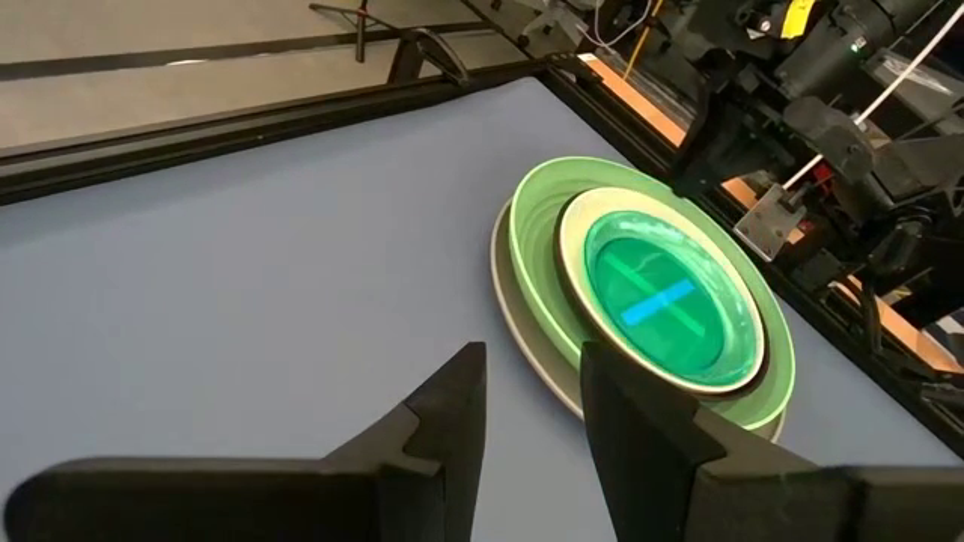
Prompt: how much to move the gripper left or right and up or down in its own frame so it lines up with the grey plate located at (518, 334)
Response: Right by 1.0 centimeters, down by 8.8 centimeters.

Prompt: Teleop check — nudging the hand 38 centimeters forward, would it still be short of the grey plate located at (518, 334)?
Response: Nope.

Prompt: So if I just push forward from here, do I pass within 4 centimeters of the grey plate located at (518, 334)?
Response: Nope.

